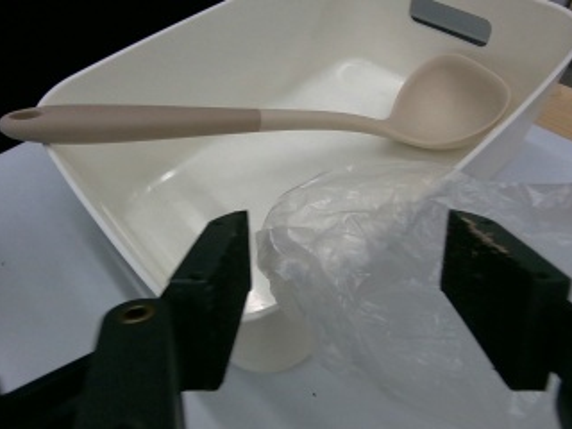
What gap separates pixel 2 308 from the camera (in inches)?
10.25

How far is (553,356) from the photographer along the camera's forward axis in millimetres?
68

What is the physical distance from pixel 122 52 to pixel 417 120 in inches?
8.32

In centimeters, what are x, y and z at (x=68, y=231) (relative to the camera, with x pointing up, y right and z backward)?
(-1.2, -15.9, -29.4)

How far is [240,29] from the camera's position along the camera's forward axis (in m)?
0.29

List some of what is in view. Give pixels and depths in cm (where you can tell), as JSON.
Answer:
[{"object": "bag", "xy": [558, 222]}, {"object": "ladle", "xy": [290, 122], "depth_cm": 23.9}]

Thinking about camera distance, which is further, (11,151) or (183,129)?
(11,151)

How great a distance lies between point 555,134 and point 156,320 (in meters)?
0.33

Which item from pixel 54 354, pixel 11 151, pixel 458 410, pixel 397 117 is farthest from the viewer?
pixel 11 151

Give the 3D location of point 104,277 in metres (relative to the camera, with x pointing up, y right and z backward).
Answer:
(-0.042, -0.119, -0.264)

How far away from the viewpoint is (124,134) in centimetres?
20.3

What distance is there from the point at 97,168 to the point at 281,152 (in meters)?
0.13

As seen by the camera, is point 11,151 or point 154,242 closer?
point 154,242

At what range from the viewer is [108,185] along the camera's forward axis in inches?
10.78

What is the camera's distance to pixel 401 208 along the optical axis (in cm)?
15.9

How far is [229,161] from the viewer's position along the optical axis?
0.31 metres

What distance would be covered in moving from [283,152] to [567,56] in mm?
193

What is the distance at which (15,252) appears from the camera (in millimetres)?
288
